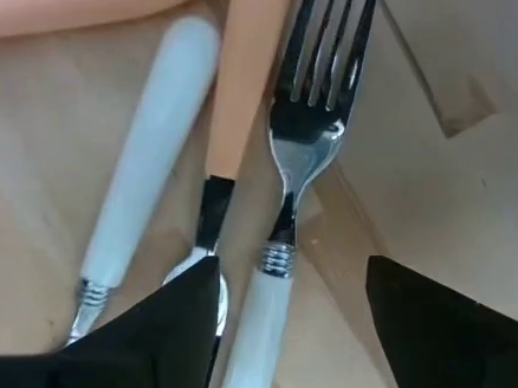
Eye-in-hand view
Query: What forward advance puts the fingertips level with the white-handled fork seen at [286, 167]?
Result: 21mm
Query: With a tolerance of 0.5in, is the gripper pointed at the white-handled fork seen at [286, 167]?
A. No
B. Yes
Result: A. No
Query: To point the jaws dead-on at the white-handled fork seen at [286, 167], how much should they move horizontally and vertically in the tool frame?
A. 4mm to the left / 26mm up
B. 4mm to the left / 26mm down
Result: A. 4mm to the left / 26mm up
